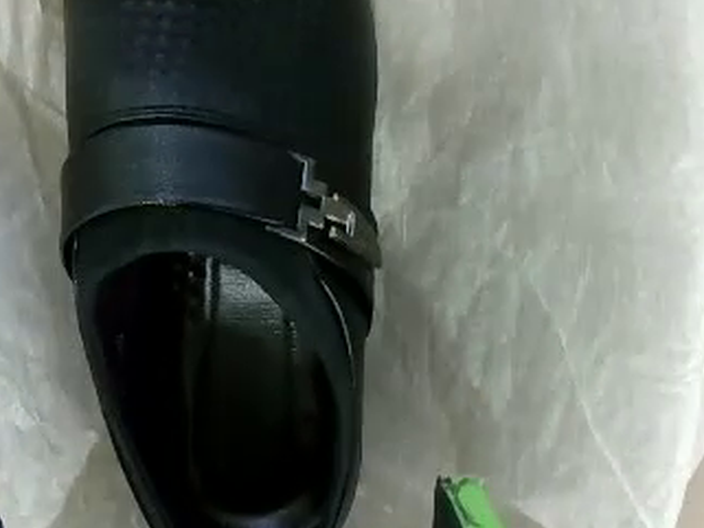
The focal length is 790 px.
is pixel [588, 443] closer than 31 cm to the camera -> Yes
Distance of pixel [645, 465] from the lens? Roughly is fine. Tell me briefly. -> Approximately 18 cm.
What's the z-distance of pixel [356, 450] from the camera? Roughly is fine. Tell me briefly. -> Maybe 22 cm.
